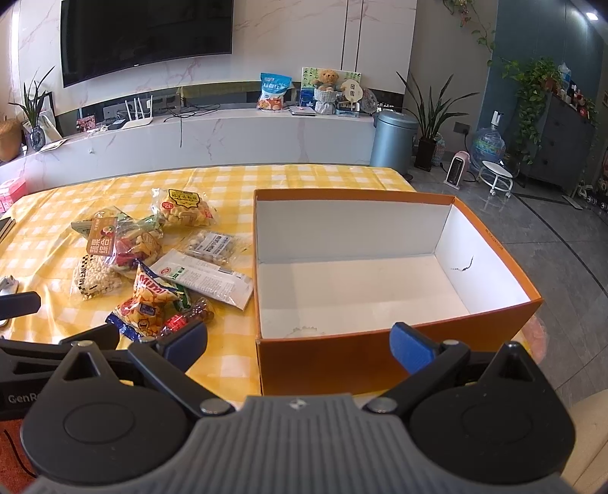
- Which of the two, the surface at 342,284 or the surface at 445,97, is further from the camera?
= surface at 445,97
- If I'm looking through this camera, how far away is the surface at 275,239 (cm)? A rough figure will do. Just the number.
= 38
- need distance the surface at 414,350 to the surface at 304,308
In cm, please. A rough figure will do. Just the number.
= 25
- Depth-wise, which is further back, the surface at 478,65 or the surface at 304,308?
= surface at 478,65
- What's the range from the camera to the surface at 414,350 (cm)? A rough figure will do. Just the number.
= 10
